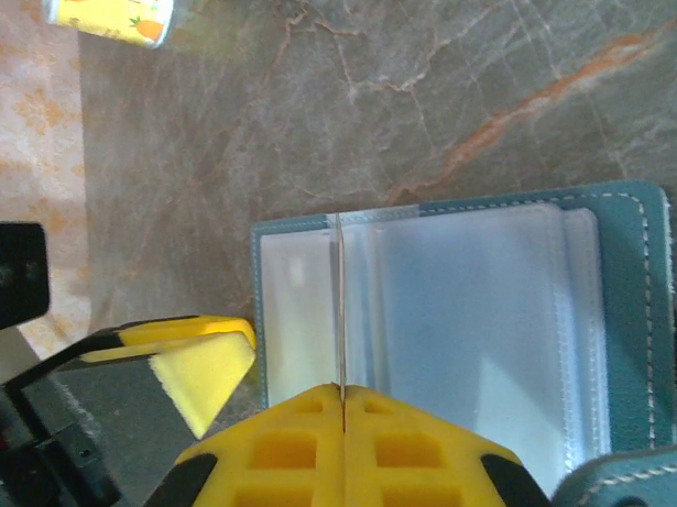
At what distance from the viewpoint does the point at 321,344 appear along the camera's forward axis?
15.8 centimetres

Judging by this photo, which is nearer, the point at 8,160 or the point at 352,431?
the point at 352,431

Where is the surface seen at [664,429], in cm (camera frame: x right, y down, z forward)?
(6.4, 3.5, 8.3)

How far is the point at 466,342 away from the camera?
0.367 ft

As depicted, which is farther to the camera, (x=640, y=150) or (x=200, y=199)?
(x=200, y=199)

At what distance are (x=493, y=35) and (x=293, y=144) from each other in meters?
0.093

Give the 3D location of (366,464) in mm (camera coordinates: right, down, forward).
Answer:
(4, 30, 62)

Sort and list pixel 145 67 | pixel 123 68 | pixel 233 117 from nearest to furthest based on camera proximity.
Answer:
pixel 233 117 < pixel 145 67 < pixel 123 68

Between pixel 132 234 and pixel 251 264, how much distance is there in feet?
0.696

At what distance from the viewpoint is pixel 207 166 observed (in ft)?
0.806

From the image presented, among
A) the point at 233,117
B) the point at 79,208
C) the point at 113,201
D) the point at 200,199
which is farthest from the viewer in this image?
the point at 79,208

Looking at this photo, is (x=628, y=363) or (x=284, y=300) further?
(x=284, y=300)

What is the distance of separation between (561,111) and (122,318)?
1.374ft

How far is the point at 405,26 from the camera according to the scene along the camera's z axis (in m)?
0.130

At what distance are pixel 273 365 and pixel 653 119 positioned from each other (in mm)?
153

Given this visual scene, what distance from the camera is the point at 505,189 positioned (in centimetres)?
10.8

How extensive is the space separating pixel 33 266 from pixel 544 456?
208mm

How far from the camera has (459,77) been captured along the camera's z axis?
0.382 feet

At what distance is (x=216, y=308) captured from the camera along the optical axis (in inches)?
9.74

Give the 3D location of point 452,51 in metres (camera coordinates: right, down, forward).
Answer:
(0.032, -0.056, 0.118)

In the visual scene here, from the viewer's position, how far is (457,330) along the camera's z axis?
0.374ft

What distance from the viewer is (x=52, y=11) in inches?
10.02
